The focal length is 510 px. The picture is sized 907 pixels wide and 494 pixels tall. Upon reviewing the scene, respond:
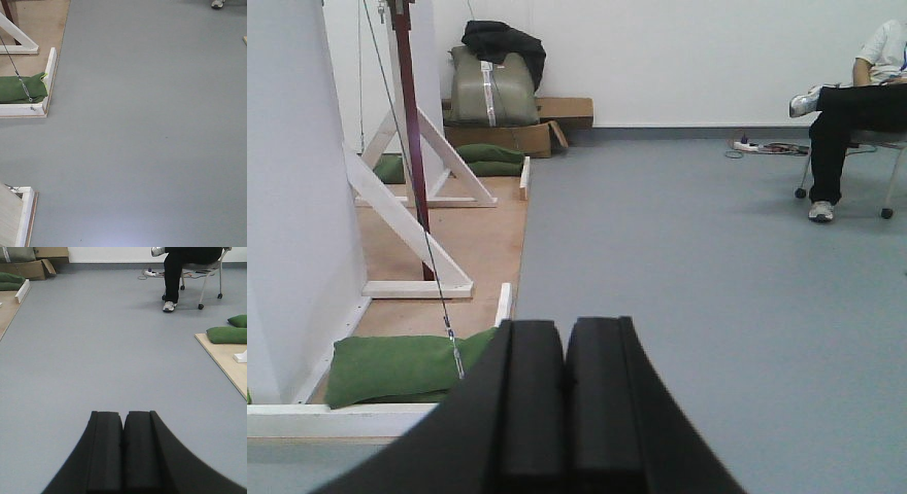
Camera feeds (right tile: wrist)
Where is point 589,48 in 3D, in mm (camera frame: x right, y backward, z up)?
(180, -3916, 1357)

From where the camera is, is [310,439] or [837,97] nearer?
[310,439]

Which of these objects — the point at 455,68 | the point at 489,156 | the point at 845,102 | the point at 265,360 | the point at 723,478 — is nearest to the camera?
the point at 723,478

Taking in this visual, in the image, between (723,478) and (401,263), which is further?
(401,263)

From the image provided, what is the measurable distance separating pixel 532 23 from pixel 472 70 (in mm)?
651

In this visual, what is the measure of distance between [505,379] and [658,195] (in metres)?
2.895

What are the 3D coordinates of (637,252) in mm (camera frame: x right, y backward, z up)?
(319, -2260, -117)

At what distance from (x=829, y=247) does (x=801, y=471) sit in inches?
54.31

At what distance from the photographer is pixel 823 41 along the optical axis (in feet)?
12.795

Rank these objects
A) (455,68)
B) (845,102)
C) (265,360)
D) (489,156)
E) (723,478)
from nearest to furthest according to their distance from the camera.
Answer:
(723,478) < (265,360) < (845,102) < (489,156) < (455,68)

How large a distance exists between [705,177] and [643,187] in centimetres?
48.0

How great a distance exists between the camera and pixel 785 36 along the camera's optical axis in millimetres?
3883

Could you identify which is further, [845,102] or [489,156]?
[489,156]

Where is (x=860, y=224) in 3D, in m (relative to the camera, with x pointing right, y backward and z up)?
(1.464, -2.565, 0.007)

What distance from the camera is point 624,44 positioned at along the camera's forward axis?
3.903 metres

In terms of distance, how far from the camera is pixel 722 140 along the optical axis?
417.9 cm

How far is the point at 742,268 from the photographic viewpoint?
6.973 ft

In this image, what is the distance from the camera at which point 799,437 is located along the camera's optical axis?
50.66 inches

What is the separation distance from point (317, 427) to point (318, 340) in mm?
311

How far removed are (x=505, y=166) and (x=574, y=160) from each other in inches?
24.88

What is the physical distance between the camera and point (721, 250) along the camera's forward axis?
227.5cm

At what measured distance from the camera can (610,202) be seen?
2.840 meters

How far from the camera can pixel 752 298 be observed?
6.262 feet
